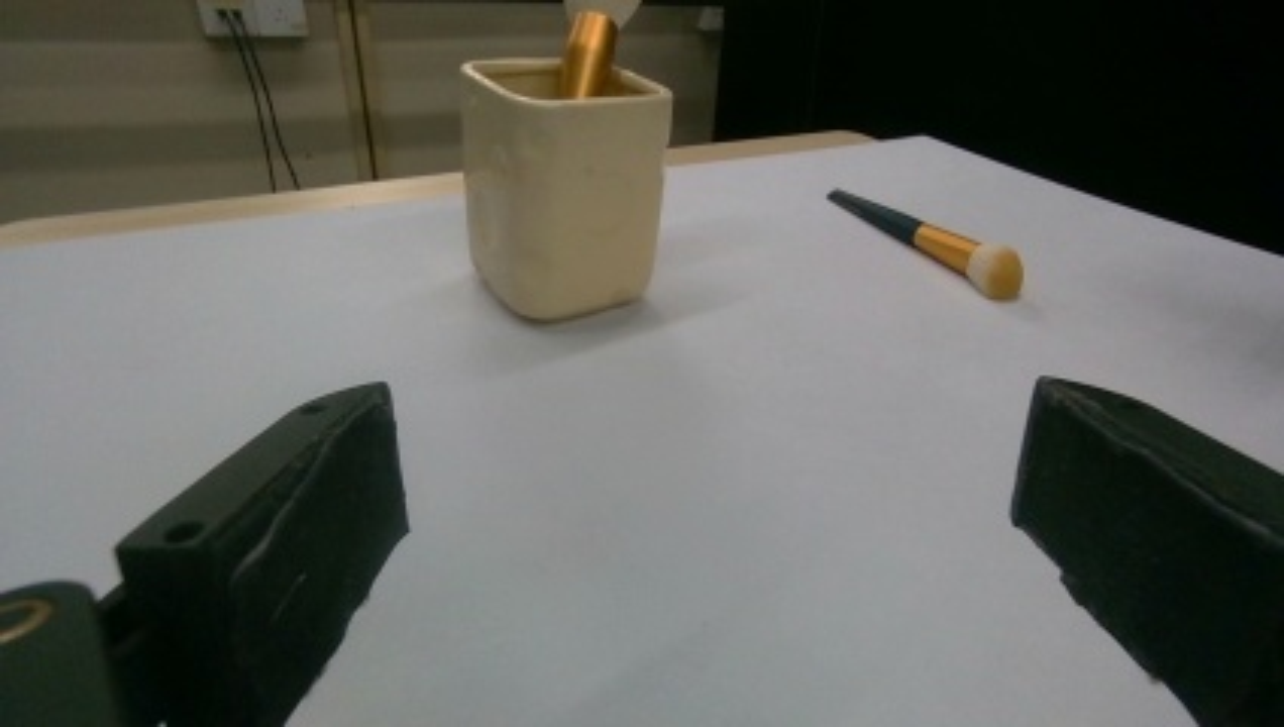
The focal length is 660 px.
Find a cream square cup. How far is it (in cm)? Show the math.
Location: (564, 186)
Endpoints: (566, 101), (566, 316)
Apparent span = 316 − 101 = 215 px
True span ≈ 10.2 cm
Distance = focal length × true span / apparent span = 660 × 10.2 / 215 = 31.3 cm
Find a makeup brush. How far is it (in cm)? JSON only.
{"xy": [589, 49], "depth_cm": 31.8}
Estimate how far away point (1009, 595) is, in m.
0.220
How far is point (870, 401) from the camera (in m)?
0.304
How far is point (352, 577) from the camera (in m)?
0.078
